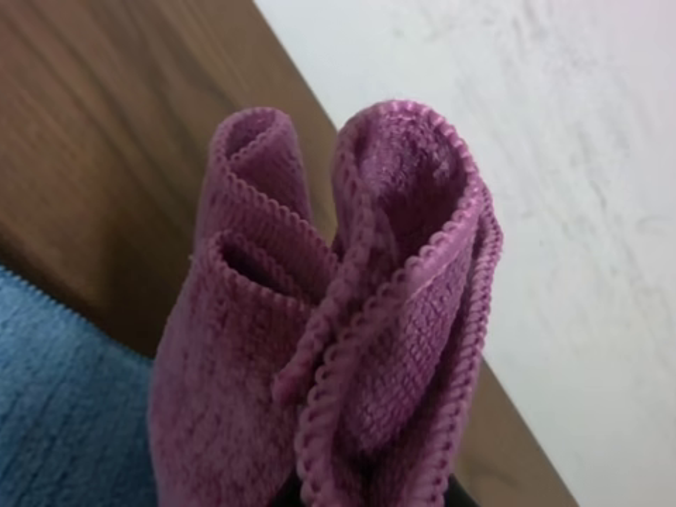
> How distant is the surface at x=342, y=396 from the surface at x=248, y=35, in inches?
I get 11.5 in.
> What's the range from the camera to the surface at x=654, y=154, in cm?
It's 30.8 cm away.
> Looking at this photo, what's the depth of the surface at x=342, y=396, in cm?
Close to 7.5 cm.
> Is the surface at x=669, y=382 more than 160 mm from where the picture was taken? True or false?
true
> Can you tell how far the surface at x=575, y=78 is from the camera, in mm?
About 301 mm from the camera.
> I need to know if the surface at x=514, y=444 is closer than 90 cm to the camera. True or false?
true
